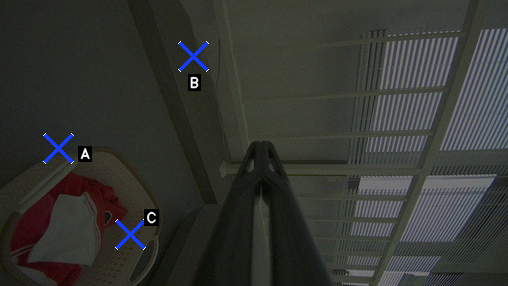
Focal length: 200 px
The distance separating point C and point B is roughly 66.1 cm.
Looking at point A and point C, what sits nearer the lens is point A.
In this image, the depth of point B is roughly 79.6 cm.
